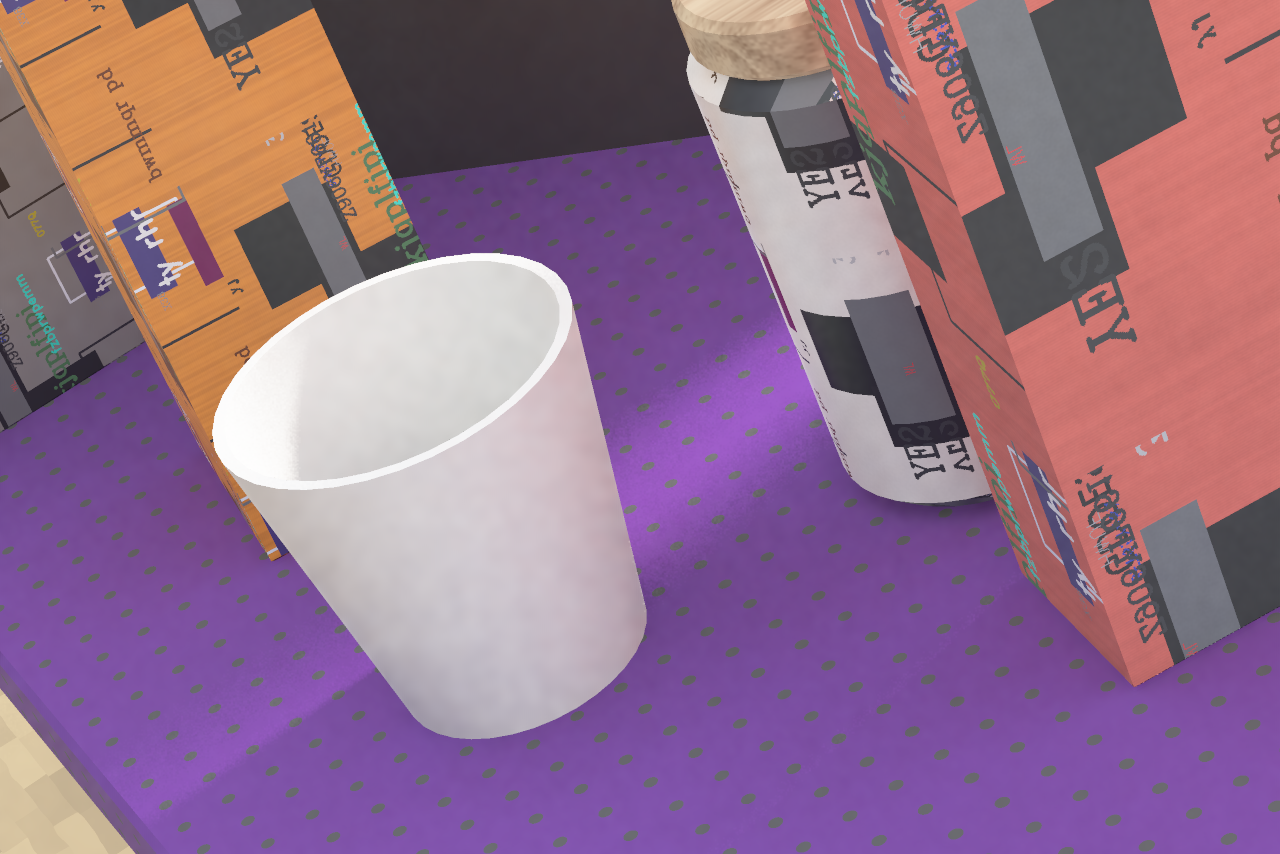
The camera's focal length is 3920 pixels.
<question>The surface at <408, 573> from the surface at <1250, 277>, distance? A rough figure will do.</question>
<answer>Just about 20 centimeters.</answer>
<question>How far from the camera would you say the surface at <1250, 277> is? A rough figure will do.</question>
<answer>About 80 centimeters.</answer>
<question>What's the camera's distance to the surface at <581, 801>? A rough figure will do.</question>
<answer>87 centimeters or so.</answer>
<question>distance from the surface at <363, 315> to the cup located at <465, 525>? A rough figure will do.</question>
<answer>The distance is about 8 centimeters.</answer>
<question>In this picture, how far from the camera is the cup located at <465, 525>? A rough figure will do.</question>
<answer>That's 86 centimeters.</answer>
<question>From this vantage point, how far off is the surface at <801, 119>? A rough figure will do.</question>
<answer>Roughly 85 centimeters from the viewpoint.</answer>
